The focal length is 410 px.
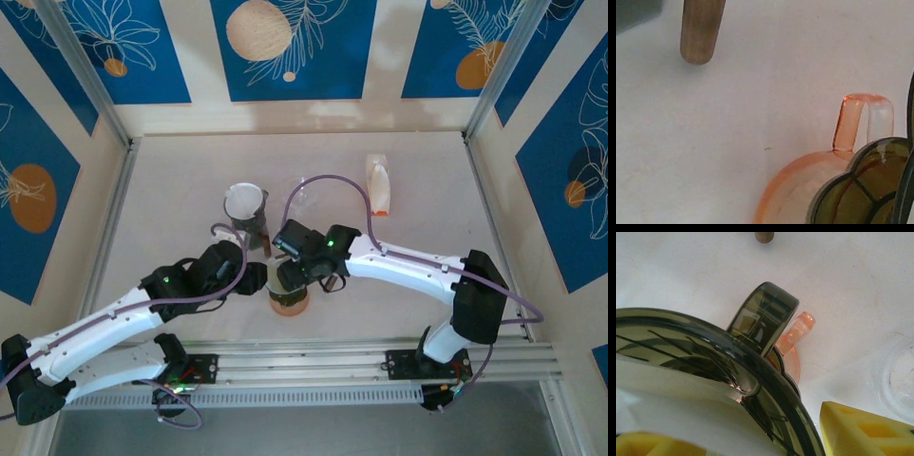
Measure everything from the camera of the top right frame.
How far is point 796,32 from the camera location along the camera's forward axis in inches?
11.36

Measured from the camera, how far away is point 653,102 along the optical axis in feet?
0.821

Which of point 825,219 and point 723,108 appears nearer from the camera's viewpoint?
point 825,219

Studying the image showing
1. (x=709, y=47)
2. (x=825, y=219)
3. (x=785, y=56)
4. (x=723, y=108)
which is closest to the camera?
(x=825, y=219)

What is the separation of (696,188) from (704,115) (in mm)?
45

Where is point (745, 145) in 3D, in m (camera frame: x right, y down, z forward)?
(-0.012, 0.021, 0.259)

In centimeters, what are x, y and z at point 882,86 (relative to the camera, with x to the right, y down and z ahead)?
(8.7, -1.9, 29.7)

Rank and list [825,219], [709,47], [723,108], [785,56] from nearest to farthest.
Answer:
[825,219] < [709,47] < [723,108] < [785,56]

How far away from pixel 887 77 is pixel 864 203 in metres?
0.151

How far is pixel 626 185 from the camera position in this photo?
0.770 feet

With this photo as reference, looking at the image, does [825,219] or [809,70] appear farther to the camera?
[809,70]

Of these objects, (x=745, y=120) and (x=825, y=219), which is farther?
(x=745, y=120)

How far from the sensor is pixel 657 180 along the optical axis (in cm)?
24.0

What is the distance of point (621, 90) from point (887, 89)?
18.1cm

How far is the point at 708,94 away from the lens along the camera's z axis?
0.855 ft

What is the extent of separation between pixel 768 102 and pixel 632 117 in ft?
0.275

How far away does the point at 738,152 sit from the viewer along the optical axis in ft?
0.841

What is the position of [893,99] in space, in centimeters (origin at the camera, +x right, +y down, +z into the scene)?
(9.5, -1.0, 29.8)

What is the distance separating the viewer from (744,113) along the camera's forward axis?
0.864 ft

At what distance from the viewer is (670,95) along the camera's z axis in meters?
0.254

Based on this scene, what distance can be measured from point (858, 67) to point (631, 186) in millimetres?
171

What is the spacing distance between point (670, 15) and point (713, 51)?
0.045 metres

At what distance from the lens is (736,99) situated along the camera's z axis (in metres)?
0.265
